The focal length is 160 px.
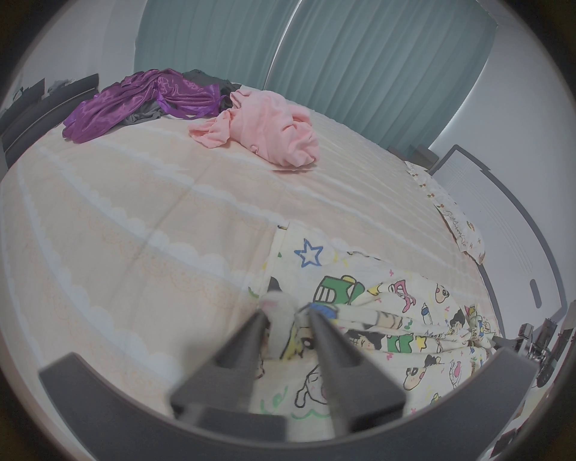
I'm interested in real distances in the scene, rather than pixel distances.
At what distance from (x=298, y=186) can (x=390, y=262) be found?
0.162m

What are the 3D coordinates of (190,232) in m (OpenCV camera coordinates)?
(-0.079, 0.002, 0.115)

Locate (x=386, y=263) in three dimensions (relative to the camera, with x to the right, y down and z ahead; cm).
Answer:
(12.8, 4.3, 17.7)

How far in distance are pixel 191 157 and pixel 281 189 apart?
128mm

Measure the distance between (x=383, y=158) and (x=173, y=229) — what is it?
3.163ft

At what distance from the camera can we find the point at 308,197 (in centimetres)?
19.7

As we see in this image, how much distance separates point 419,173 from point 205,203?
3.896ft

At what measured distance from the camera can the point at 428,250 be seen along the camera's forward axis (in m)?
0.251

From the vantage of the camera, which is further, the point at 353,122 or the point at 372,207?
the point at 353,122

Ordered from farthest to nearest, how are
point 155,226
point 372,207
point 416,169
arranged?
point 416,169
point 372,207
point 155,226

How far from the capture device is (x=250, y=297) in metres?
0.102

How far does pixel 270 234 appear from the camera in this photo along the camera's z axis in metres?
0.141

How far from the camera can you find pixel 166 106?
0.204 meters

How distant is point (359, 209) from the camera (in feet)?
0.741

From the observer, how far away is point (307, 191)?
0.205m

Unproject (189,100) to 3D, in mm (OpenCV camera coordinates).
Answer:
(-213, -283, 241)

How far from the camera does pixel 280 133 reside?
19.7 cm

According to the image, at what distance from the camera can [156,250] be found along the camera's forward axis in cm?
9.5

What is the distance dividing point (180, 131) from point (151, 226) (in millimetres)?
210

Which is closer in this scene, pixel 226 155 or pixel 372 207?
pixel 226 155

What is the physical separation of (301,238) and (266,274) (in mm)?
51

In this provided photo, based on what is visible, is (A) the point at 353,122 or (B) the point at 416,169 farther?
(A) the point at 353,122

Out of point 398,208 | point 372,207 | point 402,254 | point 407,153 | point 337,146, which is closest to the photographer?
point 402,254
